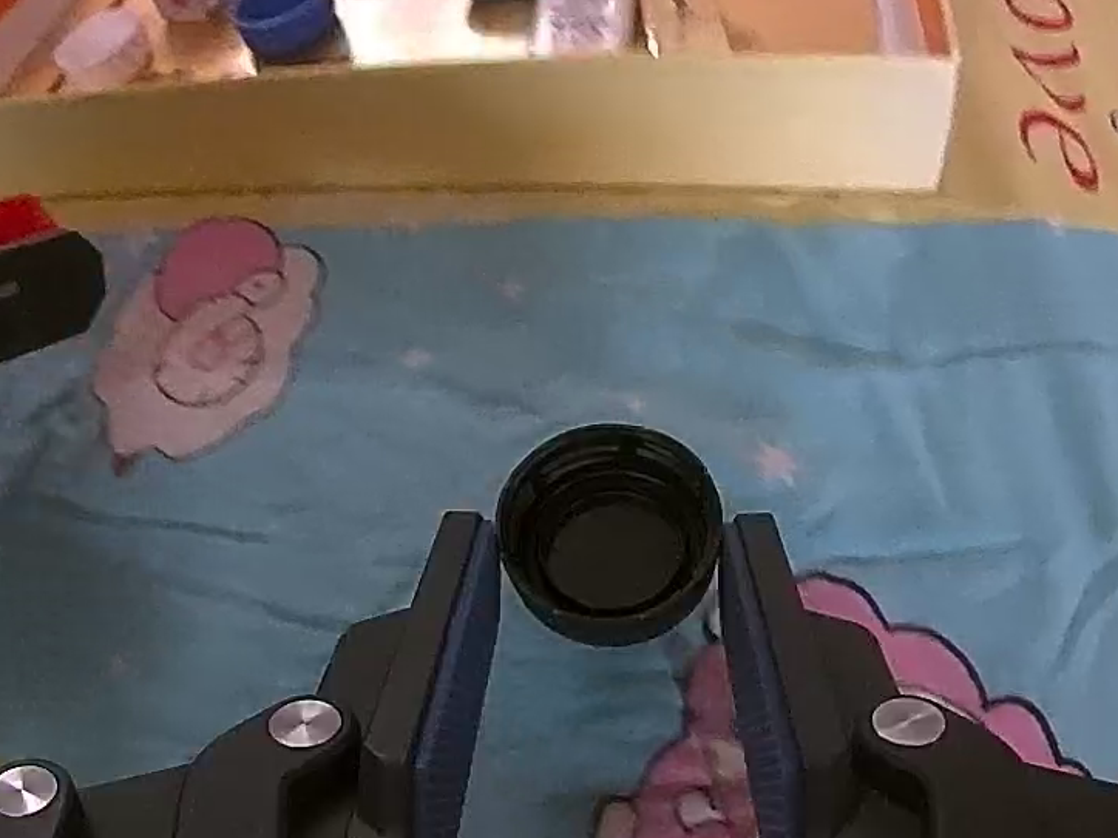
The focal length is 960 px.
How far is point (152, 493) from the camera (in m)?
0.160
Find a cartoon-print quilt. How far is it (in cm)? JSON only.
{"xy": [1117, 425], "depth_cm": 15.0}
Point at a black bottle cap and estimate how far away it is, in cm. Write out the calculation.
Pixel: (612, 516)
Opposite edges: (609, 425), (609, 644)
Span in the image = 644 - 425 = 219 px
True span: about 3.0 cm
Depth = focal length * true span / span in the image = 960 * 3.0 / 219 = 13.2 cm
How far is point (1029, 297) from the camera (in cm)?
17.2
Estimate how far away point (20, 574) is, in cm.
14.9
